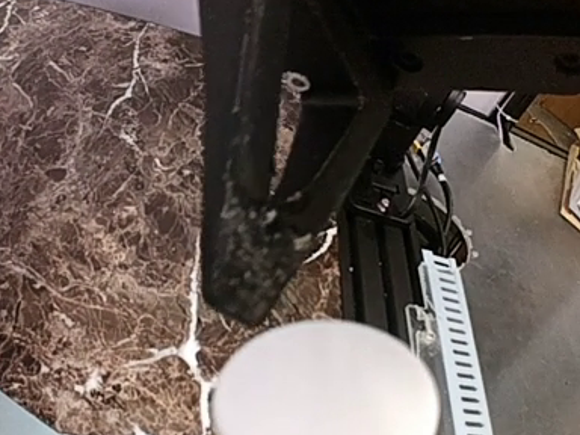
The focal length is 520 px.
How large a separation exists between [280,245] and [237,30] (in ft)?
0.127

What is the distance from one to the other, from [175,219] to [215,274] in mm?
323

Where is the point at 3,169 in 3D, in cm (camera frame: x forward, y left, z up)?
(36.2, 22.3, 4.0)

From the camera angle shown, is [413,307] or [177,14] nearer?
[413,307]

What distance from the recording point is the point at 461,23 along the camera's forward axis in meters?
0.109

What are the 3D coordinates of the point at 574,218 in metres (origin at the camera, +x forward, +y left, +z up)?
(0.646, -0.394, 0.004)

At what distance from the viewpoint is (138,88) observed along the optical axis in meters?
0.490

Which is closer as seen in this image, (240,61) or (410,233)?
(240,61)

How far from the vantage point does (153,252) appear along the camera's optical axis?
1.198 feet

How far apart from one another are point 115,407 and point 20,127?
0.839 feet

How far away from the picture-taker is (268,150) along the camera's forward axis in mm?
87

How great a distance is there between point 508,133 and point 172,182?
536mm

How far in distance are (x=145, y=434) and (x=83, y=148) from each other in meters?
0.243

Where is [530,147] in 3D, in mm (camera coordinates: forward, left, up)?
(758, -380, 116)

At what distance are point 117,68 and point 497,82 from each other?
0.460 meters

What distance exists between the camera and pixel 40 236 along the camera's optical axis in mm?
337

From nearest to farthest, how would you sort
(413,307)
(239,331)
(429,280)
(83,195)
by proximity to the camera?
(239,331), (83,195), (413,307), (429,280)

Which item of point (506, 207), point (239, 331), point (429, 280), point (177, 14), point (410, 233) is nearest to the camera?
point (239, 331)

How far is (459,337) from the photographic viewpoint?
1.366 ft

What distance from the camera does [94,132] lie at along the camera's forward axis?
0.427 m

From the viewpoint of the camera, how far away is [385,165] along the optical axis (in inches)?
20.43

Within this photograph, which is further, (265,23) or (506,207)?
(506,207)

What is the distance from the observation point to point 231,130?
8.1 cm
